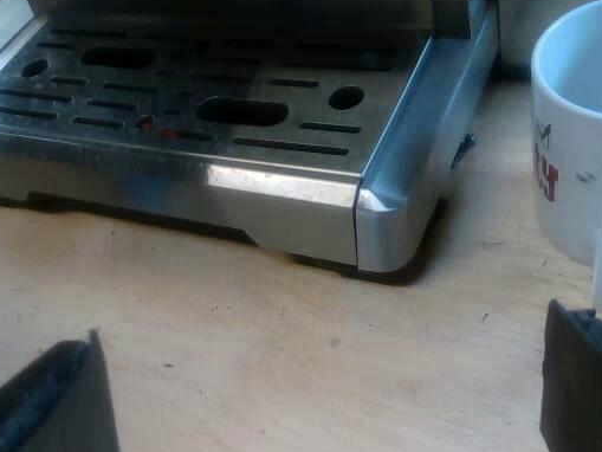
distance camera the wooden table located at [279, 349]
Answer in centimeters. 35.8 cm.
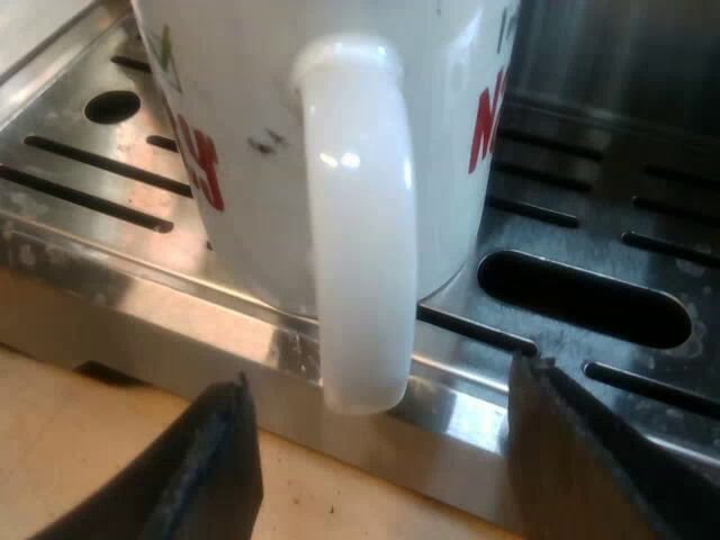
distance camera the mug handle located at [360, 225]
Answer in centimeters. 10.5 cm.
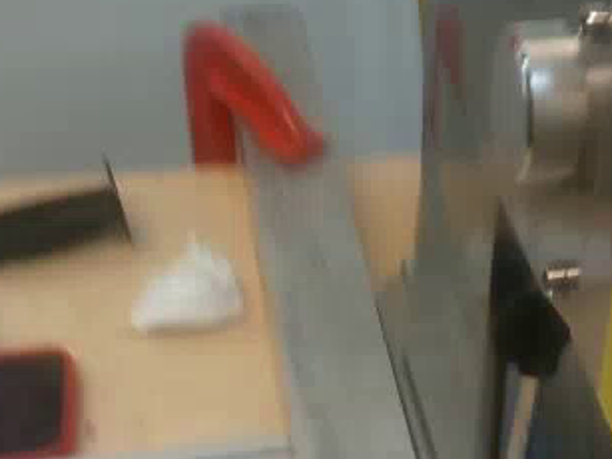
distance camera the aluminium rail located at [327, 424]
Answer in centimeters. 51.8 cm.
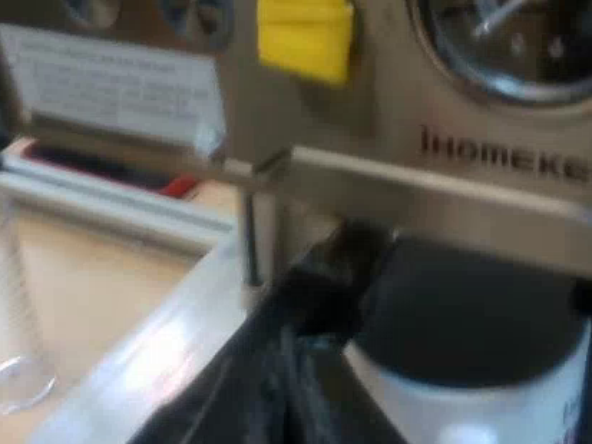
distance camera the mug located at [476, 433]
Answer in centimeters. 25.5 cm.
